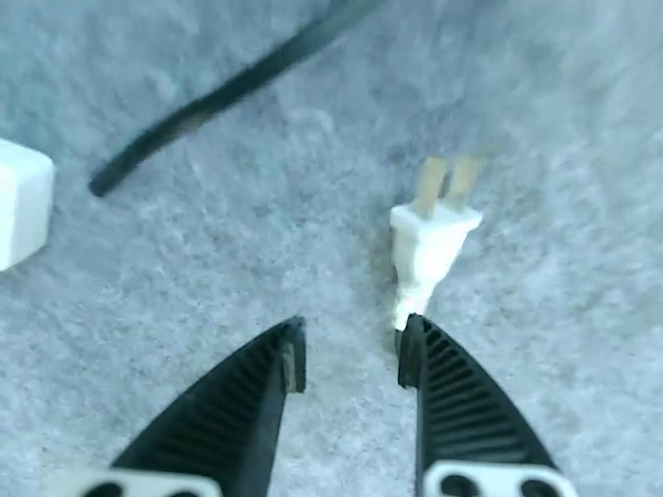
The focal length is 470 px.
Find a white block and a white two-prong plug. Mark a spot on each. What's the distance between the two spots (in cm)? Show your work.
White block: pixel (19, 217), depth ≈ 11.8 cm
White two-prong plug: pixel (434, 243), depth ≈ 12.8 cm
Offset in the image plane ≈ 10.7 cm
Depth offset = 12.8 − 11.8 = 1.0 cm
Total distance = √(offset in the image plane² + depth offset²) = √(10.7² + 1.0²) = 10.7 cm
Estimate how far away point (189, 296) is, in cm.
14.5
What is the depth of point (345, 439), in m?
0.169
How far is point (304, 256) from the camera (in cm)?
14.0
